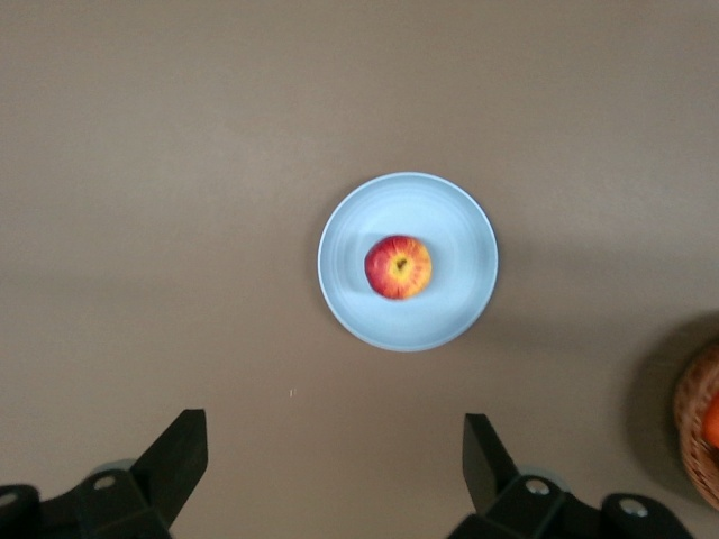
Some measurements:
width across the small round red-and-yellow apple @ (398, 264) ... 6.8 centimeters
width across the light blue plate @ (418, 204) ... 19.8 centimeters
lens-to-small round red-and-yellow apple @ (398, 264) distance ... 44.5 centimeters
